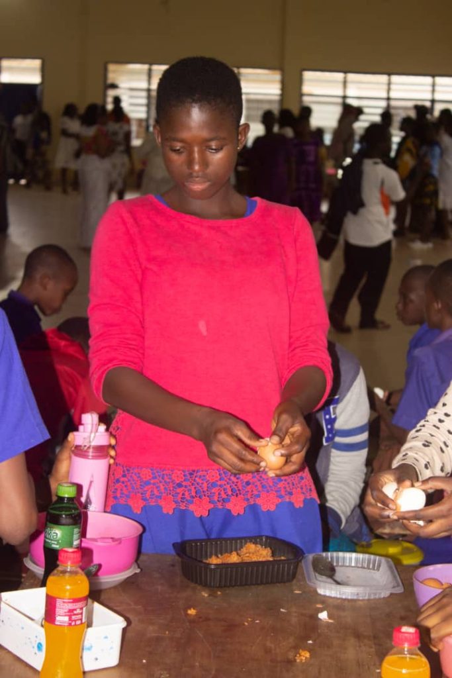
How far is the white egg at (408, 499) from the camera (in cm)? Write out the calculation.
Opposite edges: (395, 499), (426, 499)
Real span across the view ≈ 5.2 cm
Span in pixels = 426 − 395 = 31 px
Focal length ≈ 1530 px
Distance = focal length × real span ÷ span in pixels = 1530 × 5.2 ÷ 31 = 256.6 cm
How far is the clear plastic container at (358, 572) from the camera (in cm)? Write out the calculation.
Opposite edges: (304, 576), (399, 576)
Real span across the view ≈ 16.4 cm
Span in pixels = 399 − 304 = 95 px
Distance = focal length × real span ÷ span in pixels = 1530 × 16.4 ÷ 95 = 264.1 cm
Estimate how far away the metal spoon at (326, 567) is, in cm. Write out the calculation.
Opposite edges: (312, 568), (341, 583)
Real span across the view ≈ 5.8 cm
Span in pixels = √((341 − 312)² + (583 − 568)²) = 33 px
Distance = focal length × real span ÷ span in pixels = 1530 × 5.8 ÷ 33 = 268.9 cm
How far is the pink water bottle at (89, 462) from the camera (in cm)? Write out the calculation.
Opposite edges: (96, 413), (86, 509)
Real span across the view ≈ 16.9 cm
Span in pixels = √((96 − 86)² + (509 − 413)²) = 97 px
Distance = focal length × real span ÷ span in pixels = 1530 × 16.9 ÷ 97 = 266.6 cm
